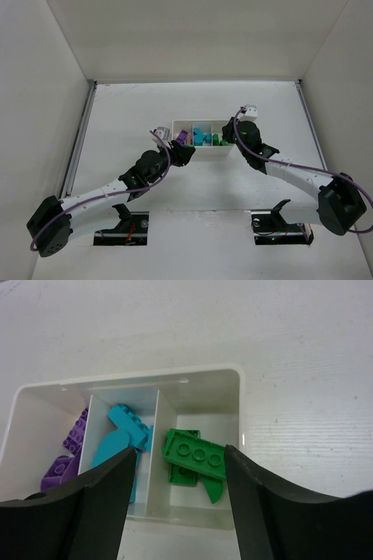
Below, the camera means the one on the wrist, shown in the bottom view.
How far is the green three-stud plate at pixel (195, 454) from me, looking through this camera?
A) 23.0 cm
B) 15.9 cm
A
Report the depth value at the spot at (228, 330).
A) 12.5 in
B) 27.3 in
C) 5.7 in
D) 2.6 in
A
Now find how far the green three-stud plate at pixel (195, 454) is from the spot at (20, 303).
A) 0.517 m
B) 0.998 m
A
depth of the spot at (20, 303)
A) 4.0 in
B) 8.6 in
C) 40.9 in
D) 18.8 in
D
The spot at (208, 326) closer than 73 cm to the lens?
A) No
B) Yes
B
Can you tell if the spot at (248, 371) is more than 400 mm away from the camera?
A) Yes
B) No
B
